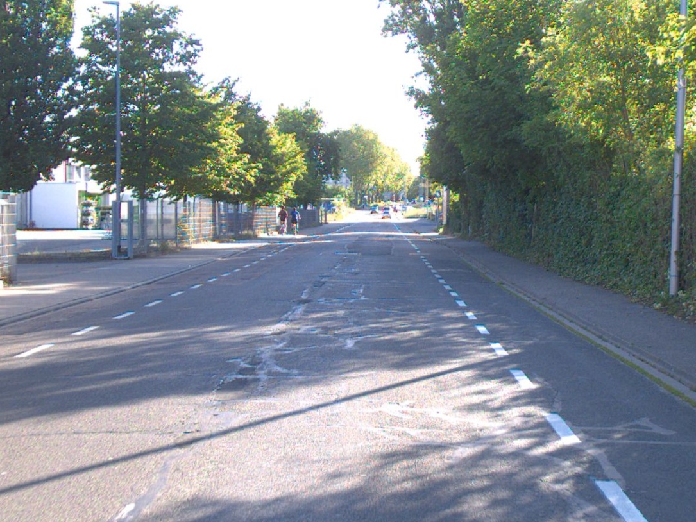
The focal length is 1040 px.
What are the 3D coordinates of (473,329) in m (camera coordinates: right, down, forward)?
(1.61, 0.84, 13.26)

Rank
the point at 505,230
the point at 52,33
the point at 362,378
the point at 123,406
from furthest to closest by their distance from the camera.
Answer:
the point at 505,230 → the point at 52,33 → the point at 362,378 → the point at 123,406

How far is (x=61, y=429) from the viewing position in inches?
295

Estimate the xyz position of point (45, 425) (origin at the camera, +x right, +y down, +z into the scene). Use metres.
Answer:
(-2.15, 1.11, 7.59)

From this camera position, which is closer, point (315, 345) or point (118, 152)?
point (315, 345)

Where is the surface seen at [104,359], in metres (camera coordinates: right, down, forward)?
(-2.47, 0.95, 10.77)

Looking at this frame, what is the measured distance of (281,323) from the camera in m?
14.1

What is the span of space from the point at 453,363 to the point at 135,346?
3678 millimetres

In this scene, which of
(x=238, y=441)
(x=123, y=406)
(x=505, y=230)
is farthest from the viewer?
(x=505, y=230)

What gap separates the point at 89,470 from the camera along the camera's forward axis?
6.32 m

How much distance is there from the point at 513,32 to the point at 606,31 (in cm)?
857

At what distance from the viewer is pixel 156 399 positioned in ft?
27.7

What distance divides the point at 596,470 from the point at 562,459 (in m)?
0.30

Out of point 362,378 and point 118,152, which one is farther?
point 118,152

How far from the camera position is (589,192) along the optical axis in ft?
79.0

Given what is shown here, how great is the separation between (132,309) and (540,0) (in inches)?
631

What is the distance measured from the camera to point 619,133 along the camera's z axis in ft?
66.0

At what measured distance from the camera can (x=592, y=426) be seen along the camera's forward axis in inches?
291

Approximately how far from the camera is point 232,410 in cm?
809

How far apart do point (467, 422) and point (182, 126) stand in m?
29.0

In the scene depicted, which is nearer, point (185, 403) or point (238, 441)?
point (238, 441)

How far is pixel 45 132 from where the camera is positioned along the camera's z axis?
3151 cm

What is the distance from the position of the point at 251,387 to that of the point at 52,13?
2462cm
